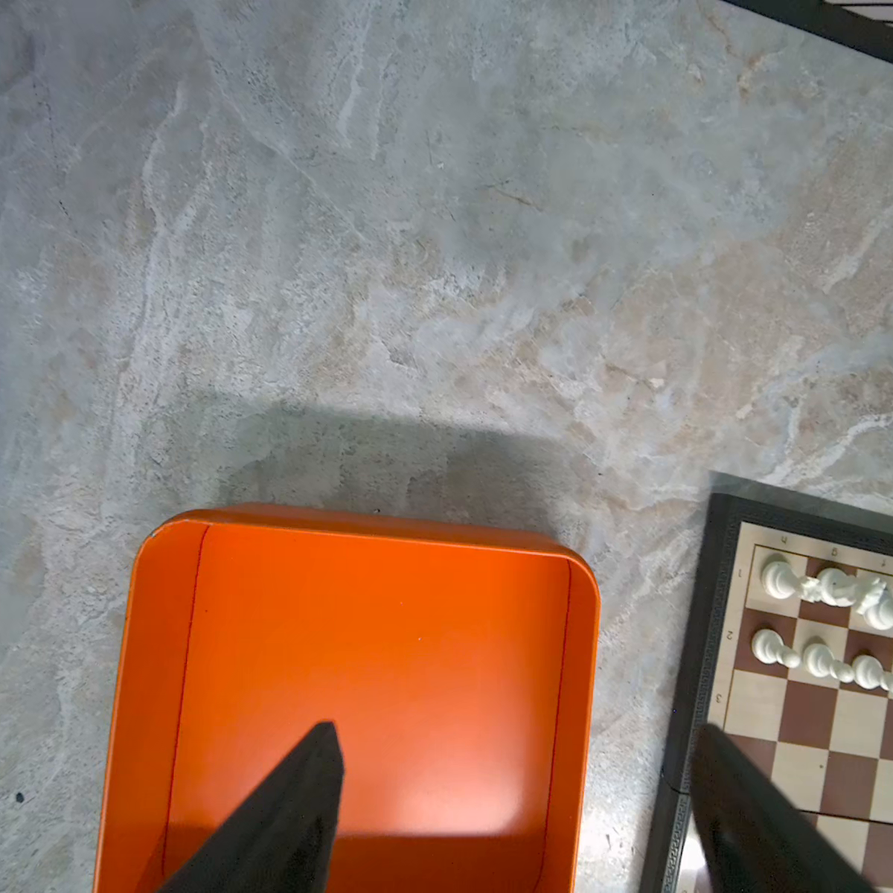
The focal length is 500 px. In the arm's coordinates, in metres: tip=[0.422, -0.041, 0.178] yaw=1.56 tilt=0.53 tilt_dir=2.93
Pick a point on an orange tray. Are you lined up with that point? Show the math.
Orange tray: at (417, 630)
Going straight down, the gripper lands at: (471, 580)
Gap right in the image ~ -0.027 m
Gap up in the image ~ -0.022 m
Image right, in the arm's axes = (cos(yaw), sin(yaw)) = (cos(1.56), sin(1.56)) = (0.011, 1.000)
Image up, in the arm's axes = (-sin(yaw), cos(yaw)) = (-1.000, 0.011)
Move = gap right * image right + gap up * image up = -0.027 * (0.011, 1.000) + (-0.022) * (-1.000, 0.011) = (0.022, -0.027) m
New position = tip + move = (0.422, -0.041) + (0.022, -0.027) = (0.444, -0.068) m
Distance to move = sqrt(0.022**2 + (-0.027)**2) = 0.035 m
Lined up (within 0.02 m)? 0.035 >= 0.02, so no
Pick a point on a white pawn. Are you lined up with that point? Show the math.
White pawn: at (770, 649)
Going straight down, the gripper lands at: (471, 580)
Gap right in the image ~ 0.151 m
Gap up in the image ~ -0.031 m
Image right, in the arm's axes = (cos(yaw), sin(yaw)) = (cos(1.56), sin(1.56)) = (0.011, 1.000)
Image up, in the arm's axes = (-sin(yaw), cos(yaw)) = (-1.000, 0.011)
Move = gap right * image right + gap up * image up = 0.151 * (0.011, 1.000) + (-0.031) * (-1.000, 0.011) = (0.033, 0.151) m
New position = tip + move = (0.422, -0.041) + (0.033, 0.151) = (0.455, 0.110) m
Distance to move = sqrt(0.033**2 + 0.151**2) = 0.155 m
Lined up (within 0.02 m)? 0.155 >= 0.02, so no
